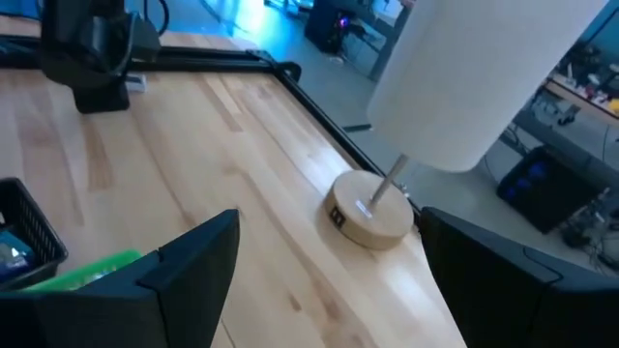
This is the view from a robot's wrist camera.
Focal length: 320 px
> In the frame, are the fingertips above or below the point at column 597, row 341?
In the frame, the fingertips are above the point at column 597, row 341.
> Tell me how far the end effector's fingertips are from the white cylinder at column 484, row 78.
Close to 267 mm.
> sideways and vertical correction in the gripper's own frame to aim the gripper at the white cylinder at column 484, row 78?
The gripper should go 156 mm right and 34 mm up.
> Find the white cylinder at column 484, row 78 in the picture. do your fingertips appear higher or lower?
In the picture, the fingertips appear lower than the white cylinder at column 484, row 78.
